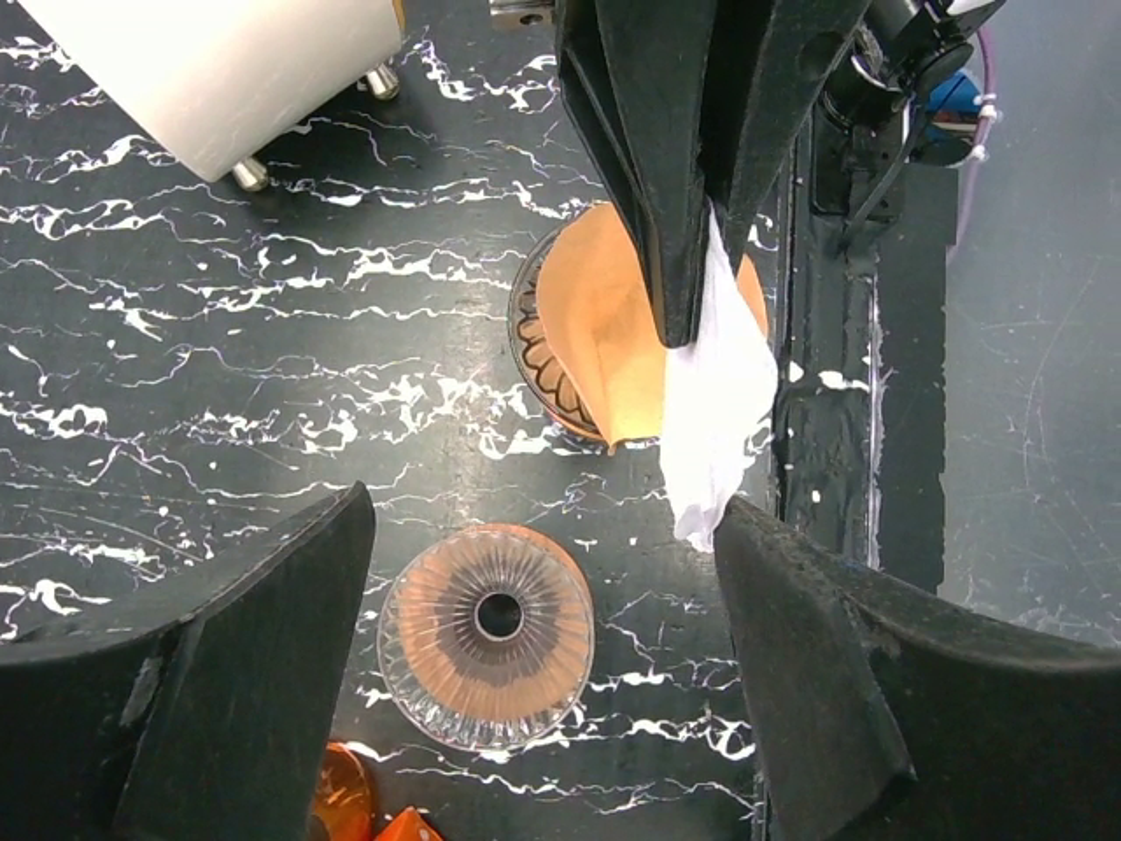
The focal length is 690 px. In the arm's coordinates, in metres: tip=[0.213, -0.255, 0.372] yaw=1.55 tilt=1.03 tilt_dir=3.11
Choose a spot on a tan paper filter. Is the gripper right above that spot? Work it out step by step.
Tan paper filter: at (592, 307)
Going straight down, the gripper lands at: (535, 526)
Error right in the picture ~ 0.027 m
Error up in the picture ~ 0.110 m
Picture right, in the arm's axes = (cos(yaw), sin(yaw)) = (cos(1.55), sin(1.55)) = (0.021, 1.000)
Picture up, in the arm's axes = (-sin(yaw), cos(yaw)) = (-1.000, 0.021)
Move = error right * picture right + error up * picture up = 0.027 * (0.021, 1.000) + 0.110 * (-1.000, 0.021) = (-0.109, 0.029) m
New position = tip + move = (0.213, -0.255) + (-0.109, 0.029) = (0.104, -0.226) m
Length of the move = sqrt((-0.109)**2 + 0.029**2) = 0.113 m
Lined up (within 0.02 m)? 0.113 >= 0.02, so no
